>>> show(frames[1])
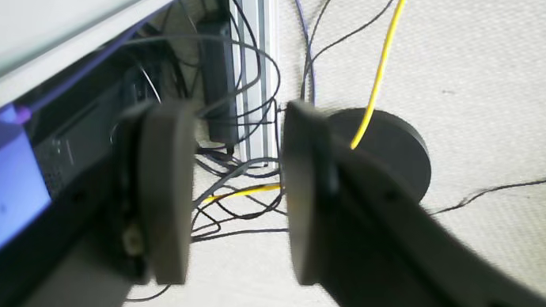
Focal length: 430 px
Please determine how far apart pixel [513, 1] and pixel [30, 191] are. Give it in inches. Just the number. 26.6
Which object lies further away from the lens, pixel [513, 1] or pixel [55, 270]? pixel [513, 1]
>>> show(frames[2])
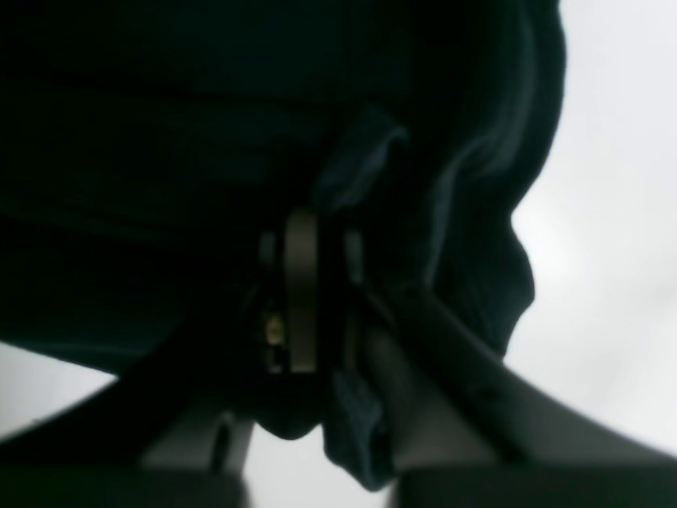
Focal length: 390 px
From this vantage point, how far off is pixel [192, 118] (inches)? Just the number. 5.0
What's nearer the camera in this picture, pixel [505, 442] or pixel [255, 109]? pixel [505, 442]
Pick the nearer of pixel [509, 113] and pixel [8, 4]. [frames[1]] pixel [8, 4]
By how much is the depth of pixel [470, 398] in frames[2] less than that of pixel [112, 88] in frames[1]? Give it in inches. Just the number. 20.7
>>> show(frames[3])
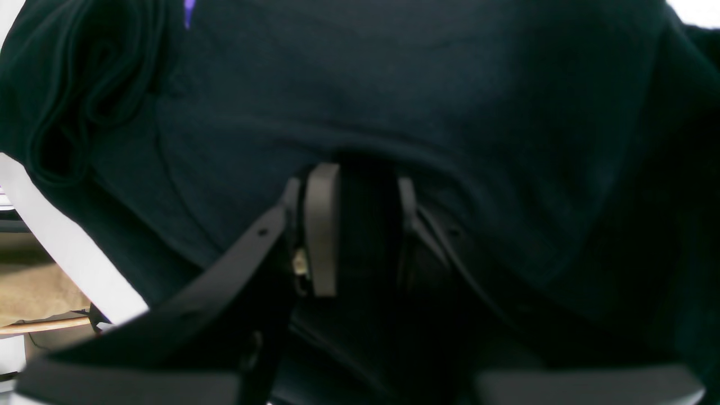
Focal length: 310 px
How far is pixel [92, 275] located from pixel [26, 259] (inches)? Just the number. 32.0
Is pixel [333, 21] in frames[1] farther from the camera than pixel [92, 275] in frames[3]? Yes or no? yes
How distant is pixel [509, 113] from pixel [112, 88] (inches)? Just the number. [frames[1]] 24.2
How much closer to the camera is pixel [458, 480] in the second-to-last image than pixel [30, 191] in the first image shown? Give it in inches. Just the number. 5.4
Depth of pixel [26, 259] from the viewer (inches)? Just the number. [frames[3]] 29.7
